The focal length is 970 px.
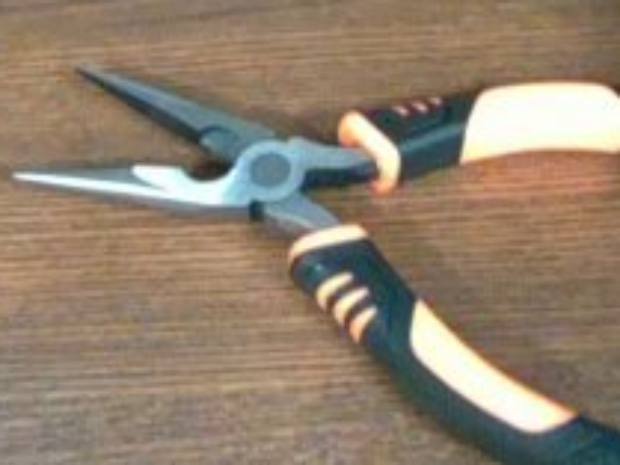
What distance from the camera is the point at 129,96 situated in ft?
0.784

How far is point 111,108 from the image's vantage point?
0.796 ft

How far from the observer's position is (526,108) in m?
0.220

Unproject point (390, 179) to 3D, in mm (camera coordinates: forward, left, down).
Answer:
(219, -18, -12)

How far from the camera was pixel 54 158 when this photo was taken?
236mm

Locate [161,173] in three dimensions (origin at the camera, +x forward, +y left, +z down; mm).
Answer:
(219, 34, -14)

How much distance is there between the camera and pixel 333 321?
0.216 m

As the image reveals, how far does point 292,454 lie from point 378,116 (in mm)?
76

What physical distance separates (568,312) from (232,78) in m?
0.100

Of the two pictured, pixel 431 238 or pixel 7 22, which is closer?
pixel 431 238

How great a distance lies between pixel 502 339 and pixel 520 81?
70mm

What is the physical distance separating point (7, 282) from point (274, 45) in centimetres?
9.0

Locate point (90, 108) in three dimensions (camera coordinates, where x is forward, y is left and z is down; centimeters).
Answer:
(24.3, 5.6, -3.2)

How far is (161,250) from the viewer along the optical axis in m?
0.224

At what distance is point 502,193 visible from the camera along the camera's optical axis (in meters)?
0.229

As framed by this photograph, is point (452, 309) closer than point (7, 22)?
Yes

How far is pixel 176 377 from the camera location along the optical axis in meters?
0.211

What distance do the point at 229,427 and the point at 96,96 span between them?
9.3 cm

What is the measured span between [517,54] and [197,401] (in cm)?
11.9

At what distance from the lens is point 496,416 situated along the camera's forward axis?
0.618 feet
